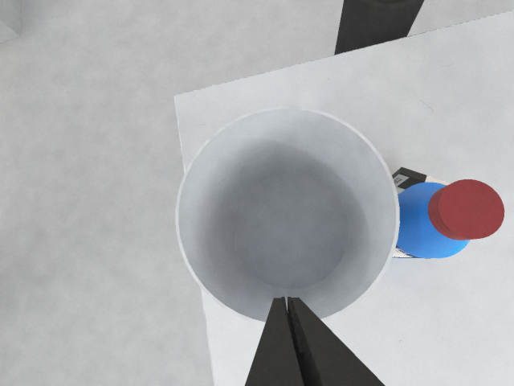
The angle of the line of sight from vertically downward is 14 deg.
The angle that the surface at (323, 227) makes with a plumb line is 90 deg.
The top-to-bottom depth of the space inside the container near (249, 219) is 133mm.
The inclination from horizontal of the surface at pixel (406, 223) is 69 deg.
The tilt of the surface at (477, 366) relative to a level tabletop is 0 deg.
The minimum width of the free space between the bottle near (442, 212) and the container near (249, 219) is 6mm.
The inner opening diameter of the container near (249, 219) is 125mm.
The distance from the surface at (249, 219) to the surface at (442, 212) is 189mm.
